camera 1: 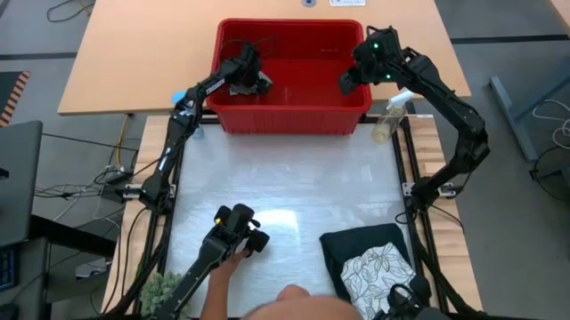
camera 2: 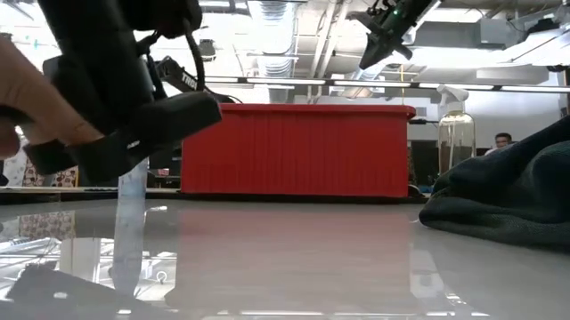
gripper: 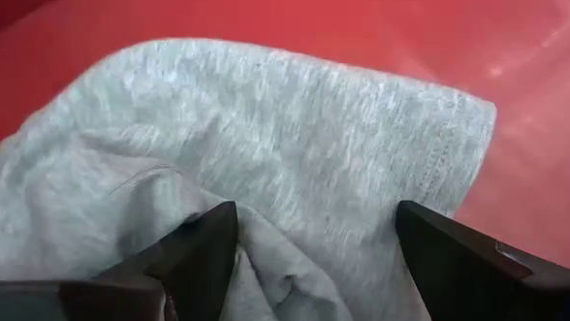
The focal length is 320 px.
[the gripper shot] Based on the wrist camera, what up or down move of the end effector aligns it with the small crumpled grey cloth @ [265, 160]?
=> Up by 0.6 inches
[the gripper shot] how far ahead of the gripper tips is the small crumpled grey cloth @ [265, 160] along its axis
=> Approx. 0.6 inches
